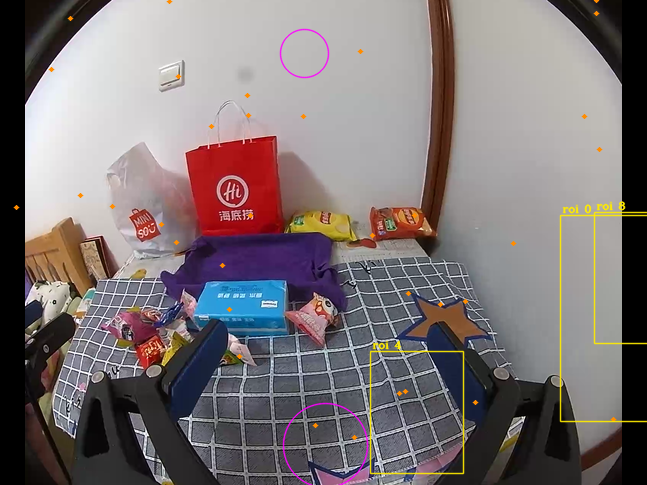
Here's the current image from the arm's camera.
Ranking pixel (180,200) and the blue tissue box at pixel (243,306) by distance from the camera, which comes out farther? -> Pixel (180,200).
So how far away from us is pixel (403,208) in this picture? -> 691 millimeters.
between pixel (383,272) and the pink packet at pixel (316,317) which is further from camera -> Pixel (383,272).
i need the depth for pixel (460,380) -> 67 millimeters.
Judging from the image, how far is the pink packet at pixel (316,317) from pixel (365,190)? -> 473 millimeters.
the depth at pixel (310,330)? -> 346 millimeters.
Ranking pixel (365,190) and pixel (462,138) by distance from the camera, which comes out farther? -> Pixel (365,190).
